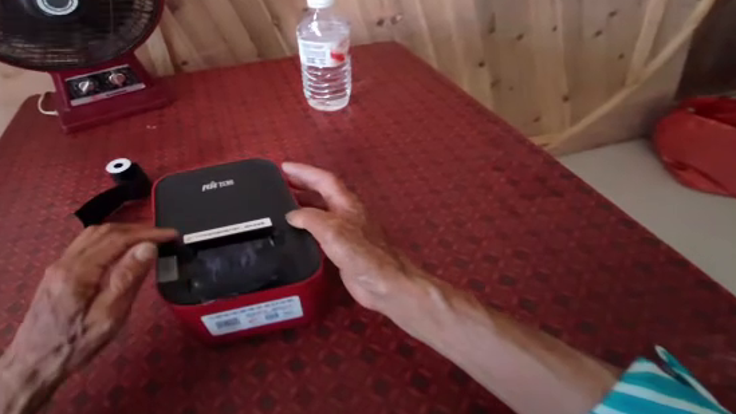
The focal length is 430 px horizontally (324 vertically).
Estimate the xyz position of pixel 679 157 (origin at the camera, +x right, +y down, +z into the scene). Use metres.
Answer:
(0.879, -0.228, 1.587)

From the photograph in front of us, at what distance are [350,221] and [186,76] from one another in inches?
20.98

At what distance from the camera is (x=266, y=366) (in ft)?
1.29

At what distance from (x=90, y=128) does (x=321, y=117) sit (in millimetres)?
355

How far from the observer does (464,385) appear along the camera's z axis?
1.326ft

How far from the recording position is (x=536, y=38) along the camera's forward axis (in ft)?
3.70

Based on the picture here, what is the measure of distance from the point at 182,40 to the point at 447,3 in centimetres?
60.7

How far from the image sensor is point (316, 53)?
19.94 inches

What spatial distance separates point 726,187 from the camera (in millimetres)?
1598

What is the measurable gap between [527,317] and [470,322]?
0.456 ft

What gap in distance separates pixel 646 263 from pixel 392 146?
0.834 feet

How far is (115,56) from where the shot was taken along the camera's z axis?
56.3 centimetres

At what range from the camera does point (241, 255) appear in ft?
1.05

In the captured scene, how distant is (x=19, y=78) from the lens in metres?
0.77

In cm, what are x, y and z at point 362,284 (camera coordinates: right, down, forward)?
(-0.7, 6.4, 33.5)

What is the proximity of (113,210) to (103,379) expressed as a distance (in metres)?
0.20

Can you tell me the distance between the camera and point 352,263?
1.066ft

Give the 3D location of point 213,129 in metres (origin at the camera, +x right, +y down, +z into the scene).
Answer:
(-0.210, -0.132, 0.583)
